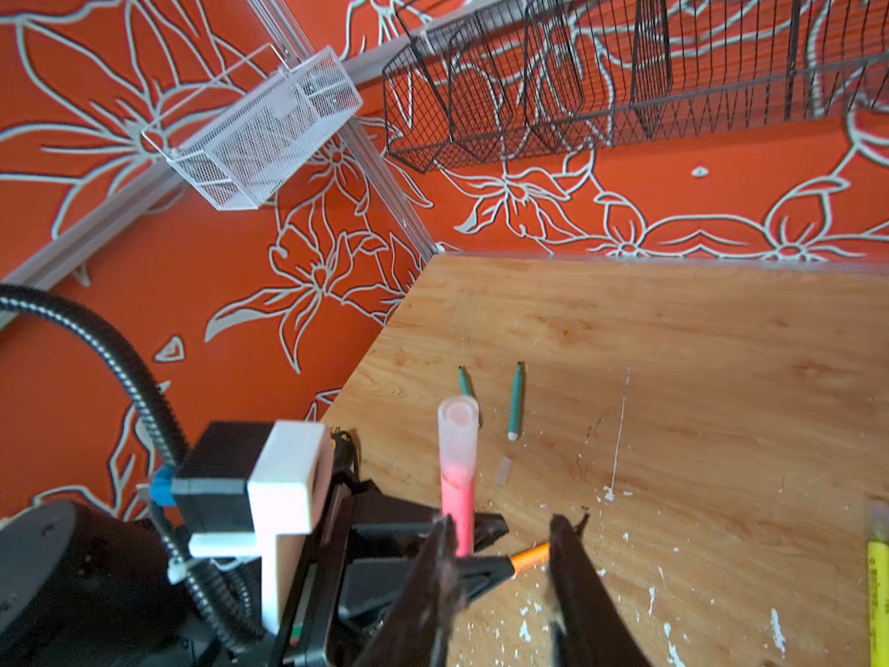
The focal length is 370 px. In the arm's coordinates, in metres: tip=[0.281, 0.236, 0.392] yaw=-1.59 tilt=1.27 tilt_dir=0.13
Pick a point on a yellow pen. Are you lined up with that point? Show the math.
Yellow pen: pixel (880, 596)
Spot straight below the gripper: (667, 658)
Error right in the picture: about 0.179 m
Error up in the picture: about 0.030 m
Picture right, in the arm's axes = (cos(yaw), sin(yaw)) = (cos(-1.59), sin(-1.59)) = (-0.019, -1.000)
Picture up, in the arm's axes = (-sin(yaw), cos(yaw)) = (1.000, -0.019)
Move = error right * picture right + error up * picture up = 0.179 * (-0.019, -1.000) + 0.030 * (1.000, -0.019) = (0.027, -0.180) m
Goal = tip + move = (0.281, 0.236) + (0.027, -0.180) = (0.308, 0.056) m
Length of the move = sqrt(0.027^2 + (-0.180)^2) = 0.182 m
Lined up (within 0.02 m)? 0.182 >= 0.02, so no
